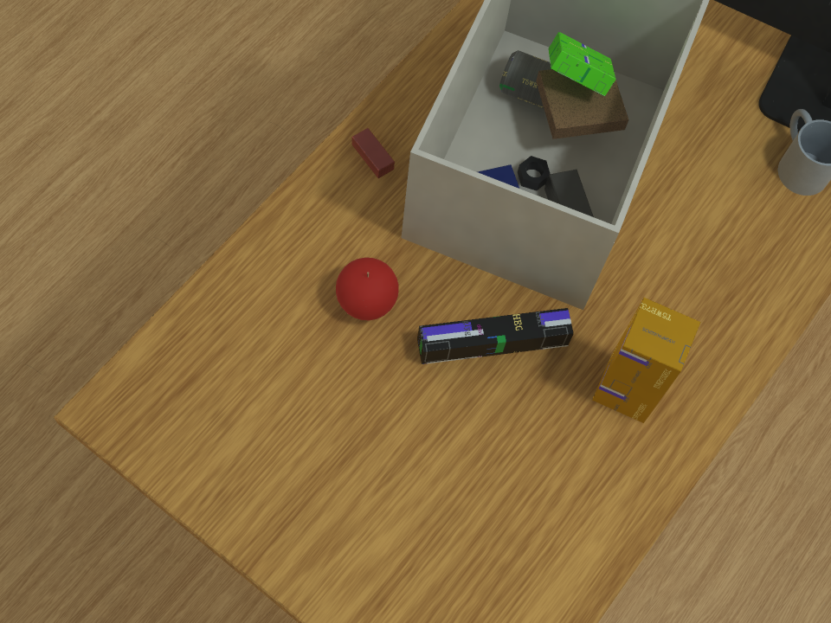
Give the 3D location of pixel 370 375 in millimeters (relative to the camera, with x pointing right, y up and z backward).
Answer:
(-58, -82, -1547)

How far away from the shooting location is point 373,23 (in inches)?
108.33

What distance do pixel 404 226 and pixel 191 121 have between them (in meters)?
1.164

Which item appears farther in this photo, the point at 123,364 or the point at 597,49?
the point at 597,49

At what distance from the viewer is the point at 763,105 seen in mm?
1738

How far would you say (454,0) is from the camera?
2791mm

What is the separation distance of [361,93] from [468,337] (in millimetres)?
1267

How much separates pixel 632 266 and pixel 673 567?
87.5cm

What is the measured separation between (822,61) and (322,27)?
128.4cm

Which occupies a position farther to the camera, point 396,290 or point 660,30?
point 660,30

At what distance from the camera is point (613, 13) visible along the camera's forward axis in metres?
1.649

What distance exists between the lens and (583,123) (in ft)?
5.281

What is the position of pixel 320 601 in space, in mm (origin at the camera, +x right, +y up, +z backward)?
(-111, -341, -1429)

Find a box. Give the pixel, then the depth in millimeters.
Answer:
(581, 64), 1566 millimeters

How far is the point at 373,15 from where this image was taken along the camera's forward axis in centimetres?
276.1

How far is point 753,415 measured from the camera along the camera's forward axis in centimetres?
242.4

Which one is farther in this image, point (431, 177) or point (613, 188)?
point (613, 188)

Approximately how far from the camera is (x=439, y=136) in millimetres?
1551
